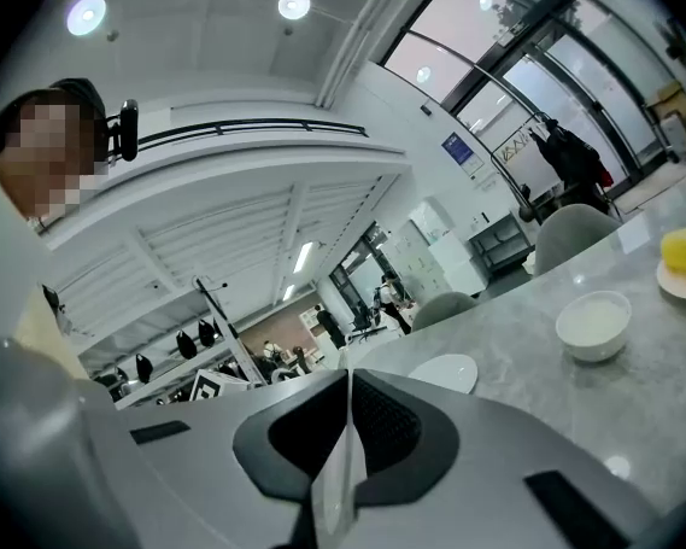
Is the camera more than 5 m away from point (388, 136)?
no
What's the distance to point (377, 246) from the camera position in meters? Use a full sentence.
In camera coordinates, point (377, 246) has a depth of 4.46 m.
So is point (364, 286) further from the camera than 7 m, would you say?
no
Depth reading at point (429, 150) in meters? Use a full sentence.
From the lens, point (429, 150) is about 2.47 m away.
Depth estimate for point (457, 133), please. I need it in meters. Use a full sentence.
Point (457, 133) sits 2.04 m from the camera.
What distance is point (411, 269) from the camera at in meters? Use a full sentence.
The range from the camera to point (411, 269) is 3.17 m.
